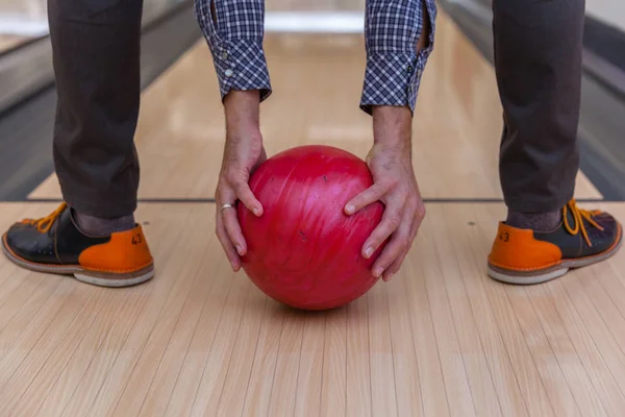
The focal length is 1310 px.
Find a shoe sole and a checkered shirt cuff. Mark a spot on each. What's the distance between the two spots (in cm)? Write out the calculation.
Shoe sole: pixel (551, 270), depth ≈ 195.7 cm
Checkered shirt cuff: pixel (392, 79), depth ≈ 176.3 cm
Difference across the image ≈ 36.5 cm
Depth difference = 195.7 - 176.3 = 19.4 cm
Straight-line distance = √(difference across the image² + depth difference²) = √(36.5² + 19.4²) = 41.3 cm
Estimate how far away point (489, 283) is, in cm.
195.9
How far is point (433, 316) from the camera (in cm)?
185.8
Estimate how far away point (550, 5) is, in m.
1.81
